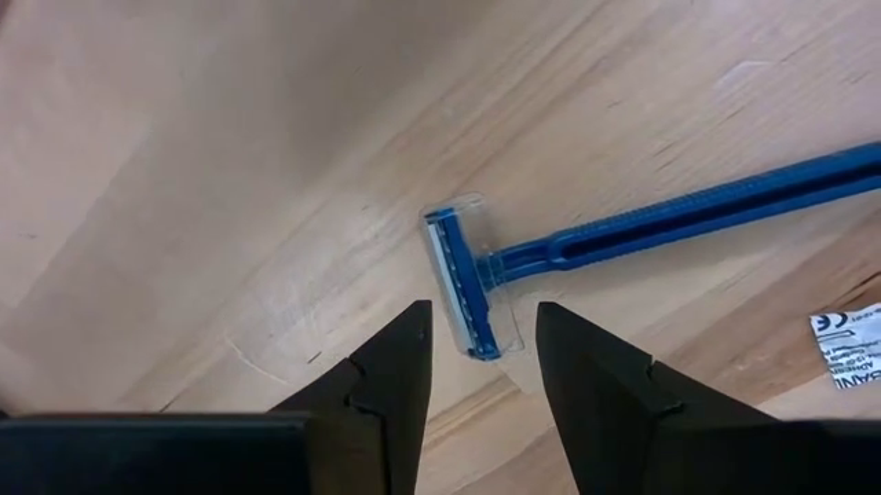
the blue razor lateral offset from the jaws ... Right: 8.1 cm.
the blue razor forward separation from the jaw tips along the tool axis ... 0.7 cm.
